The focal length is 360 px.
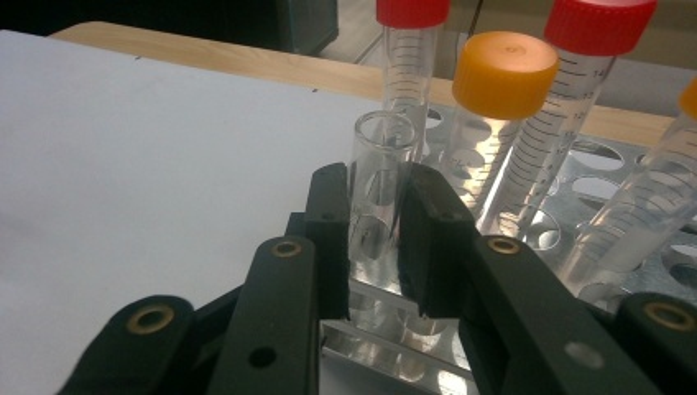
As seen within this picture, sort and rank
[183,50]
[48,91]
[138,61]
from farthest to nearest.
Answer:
1. [183,50]
2. [138,61]
3. [48,91]

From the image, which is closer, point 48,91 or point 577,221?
point 577,221

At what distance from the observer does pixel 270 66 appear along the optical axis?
15.63 inches

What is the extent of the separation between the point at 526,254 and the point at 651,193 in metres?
0.042

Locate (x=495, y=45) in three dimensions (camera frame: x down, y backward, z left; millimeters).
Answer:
(-33, -78, -32)

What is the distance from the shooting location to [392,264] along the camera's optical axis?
96 mm

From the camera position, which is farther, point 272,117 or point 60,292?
point 272,117

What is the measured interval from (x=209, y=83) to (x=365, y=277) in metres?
0.298

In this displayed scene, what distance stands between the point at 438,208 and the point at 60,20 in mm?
1426

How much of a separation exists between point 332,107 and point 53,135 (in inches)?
8.49

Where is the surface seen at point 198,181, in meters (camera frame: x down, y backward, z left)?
(-0.010, -0.235, 0.099)

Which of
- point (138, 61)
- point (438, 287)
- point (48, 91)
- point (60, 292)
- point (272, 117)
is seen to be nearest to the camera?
point (438, 287)

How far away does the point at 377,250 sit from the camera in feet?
0.313

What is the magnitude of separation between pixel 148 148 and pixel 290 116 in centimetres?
10.7

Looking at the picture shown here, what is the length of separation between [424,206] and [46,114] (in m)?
0.346

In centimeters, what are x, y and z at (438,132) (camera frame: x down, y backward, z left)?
(-2.6, -14.2, -3.6)

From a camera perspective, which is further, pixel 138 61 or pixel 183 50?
pixel 183 50

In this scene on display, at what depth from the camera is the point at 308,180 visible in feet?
0.773

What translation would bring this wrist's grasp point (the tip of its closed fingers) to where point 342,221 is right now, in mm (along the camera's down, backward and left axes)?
(-1, 37, 10)

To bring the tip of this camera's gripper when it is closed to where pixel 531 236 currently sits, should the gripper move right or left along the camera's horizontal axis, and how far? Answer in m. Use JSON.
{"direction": "right", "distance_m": 0.045}

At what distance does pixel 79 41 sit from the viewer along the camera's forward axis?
1.448 ft

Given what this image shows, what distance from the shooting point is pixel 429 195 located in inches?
3.25

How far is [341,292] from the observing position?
0.078 metres

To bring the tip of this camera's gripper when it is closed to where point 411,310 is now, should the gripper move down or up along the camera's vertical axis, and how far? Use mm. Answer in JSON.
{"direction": "down", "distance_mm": 22}

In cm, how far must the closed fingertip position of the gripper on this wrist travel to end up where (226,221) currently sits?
12.7

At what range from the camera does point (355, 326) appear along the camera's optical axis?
103 millimetres

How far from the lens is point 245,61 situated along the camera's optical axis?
406 mm
